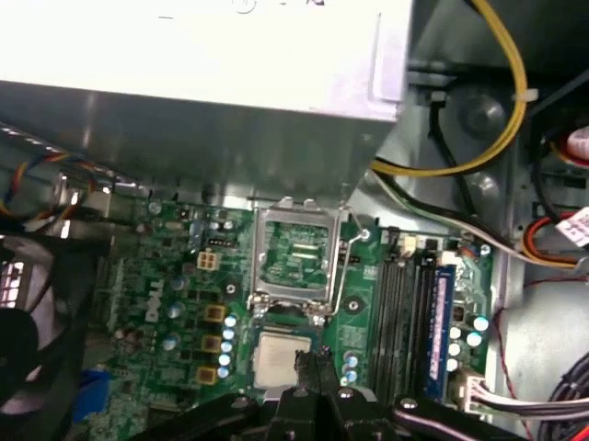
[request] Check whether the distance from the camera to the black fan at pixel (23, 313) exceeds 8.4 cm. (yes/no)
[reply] yes
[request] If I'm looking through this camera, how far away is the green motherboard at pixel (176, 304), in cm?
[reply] 22.4 cm.
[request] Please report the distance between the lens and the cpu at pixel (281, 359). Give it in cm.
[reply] Looks like 21.2 cm.
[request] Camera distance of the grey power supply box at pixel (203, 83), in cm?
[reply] Estimated at 8.8 cm.
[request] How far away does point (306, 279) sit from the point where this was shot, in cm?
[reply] That's 22.3 cm.
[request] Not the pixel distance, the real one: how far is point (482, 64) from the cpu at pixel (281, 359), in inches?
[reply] I'd say 8.6 in.
